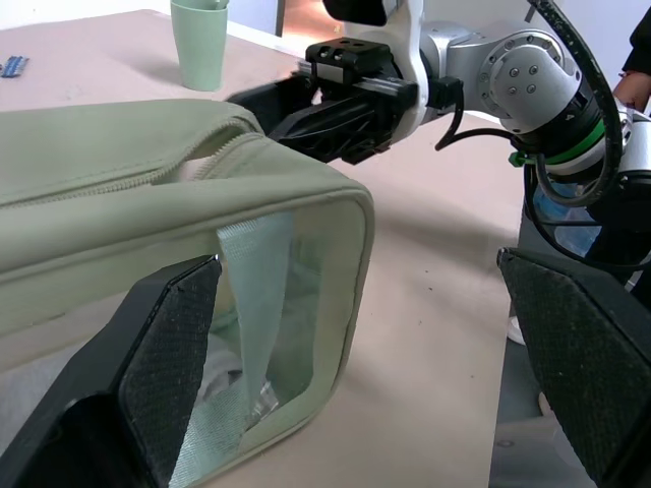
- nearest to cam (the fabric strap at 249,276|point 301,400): The fabric strap at 249,276.
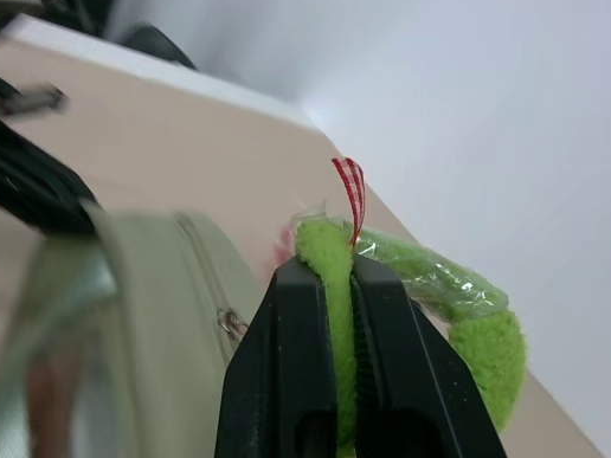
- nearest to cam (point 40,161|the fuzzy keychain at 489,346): The fuzzy keychain at 489,346.
